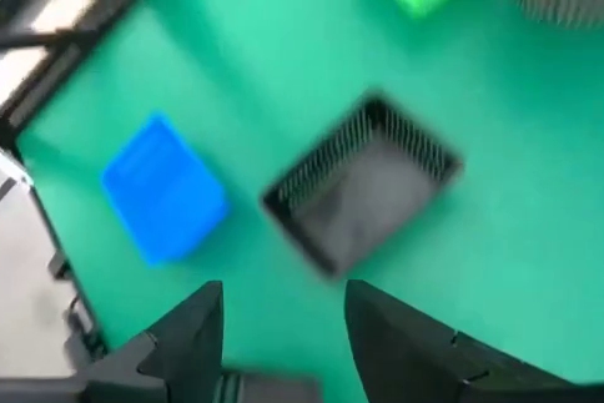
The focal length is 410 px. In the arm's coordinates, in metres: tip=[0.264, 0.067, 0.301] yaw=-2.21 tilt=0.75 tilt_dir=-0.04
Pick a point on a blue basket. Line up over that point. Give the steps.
Blue basket: pixel (161, 189)
Spot straight below the gripper: (413, 319)
Gap right in the image ~ -0.288 m
Gap up in the image ~ 0.167 m
Image right, in the arm's axes = (cos(yaw), sin(yaw)) = (cos(-2.21), sin(-2.21)) = (-0.597, -0.803)
Image up, in the arm's axes = (-sin(yaw), cos(yaw)) = (0.803, -0.597)
Move = gap right * image right + gap up * image up = -0.288 * (-0.597, -0.803) + 0.167 * (0.803, -0.597) = (0.306, 0.132) m
Goal = tip + move = (0.264, 0.067) + (0.306, 0.132) = (0.570, 0.199) m
Length of the move = sqrt(0.306**2 + 0.132**2) = 0.333 m
Lined up to begin with (within 0.02 m)? 0.333 >= 0.02, so no
